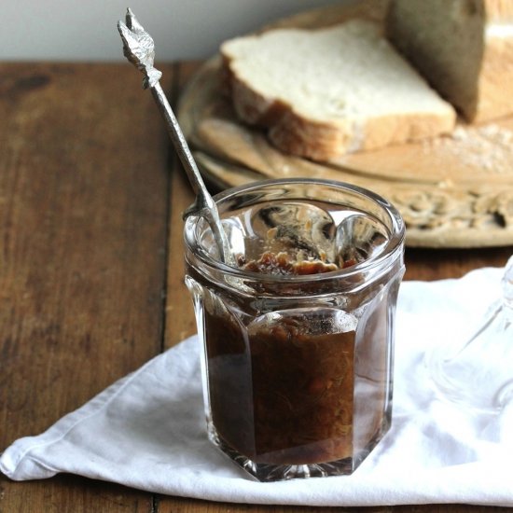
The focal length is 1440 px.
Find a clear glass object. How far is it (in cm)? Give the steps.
Location: (297, 325)
Endpoints: (294, 476), (302, 179)
Size in pixels = sqrt((302 - 294)^2 + (476 - 179)^2) = 297 px
Real size ≈ 10.3 cm
Distance from the camera = focal length * real size / size in pixels = 1440 * 10.3 / 297 = 49.9 cm
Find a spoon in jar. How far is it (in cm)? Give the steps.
Location: (144, 64)
Endpoints: (127, 10), (229, 264)
Size in pixels = sqrt((229 - 127)^2 + (264 - 10)^2) = 274 px
Real size ≈ 9.0 cm
Distance from the camera = focal length * real size / size in pixels = 1440 * 9.0 / 274 = 47.3 cm
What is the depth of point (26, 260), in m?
0.656
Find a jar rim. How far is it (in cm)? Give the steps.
Location: (300, 279)
Endpoints: (185, 238), (405, 230)
Size in pixels = sqrt((405 - 185)^2 + (238 - 230)^2) = 220 px
Real size ≈ 7.4 cm
Distance from the camera = focal length * real size / size in pixels = 1440 * 7.4 / 220 = 48.4 cm
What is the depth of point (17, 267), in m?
0.650
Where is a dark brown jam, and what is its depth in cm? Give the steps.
Location: (282, 380)
Endpoints: (263, 255), (297, 464)
Size in pixels = sqrt((297 - 263)^2 + (464 - 255)^2) = 212 px
Real size ≈ 7.3 cm
Distance from the camera = focal length * real size / size in pixels = 1440 * 7.3 / 212 = 49.6 cm
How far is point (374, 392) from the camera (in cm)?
51.3
